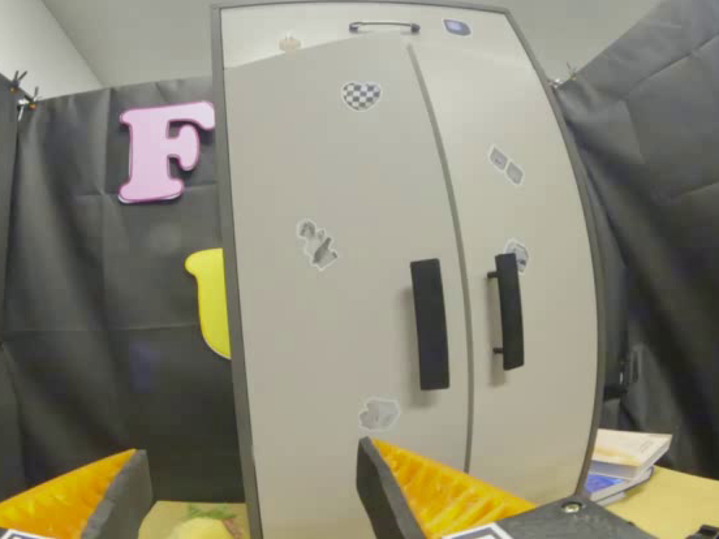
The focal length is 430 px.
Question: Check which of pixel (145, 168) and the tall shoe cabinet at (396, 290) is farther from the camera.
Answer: pixel (145, 168)

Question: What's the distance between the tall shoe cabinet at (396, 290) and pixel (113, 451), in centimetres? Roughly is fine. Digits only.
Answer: 90

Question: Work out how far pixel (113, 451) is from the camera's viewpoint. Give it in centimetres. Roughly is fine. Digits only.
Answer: 84

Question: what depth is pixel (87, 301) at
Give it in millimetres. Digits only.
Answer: 905

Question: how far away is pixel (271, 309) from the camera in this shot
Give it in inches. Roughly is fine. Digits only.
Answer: 18

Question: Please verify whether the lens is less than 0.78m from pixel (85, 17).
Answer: No.

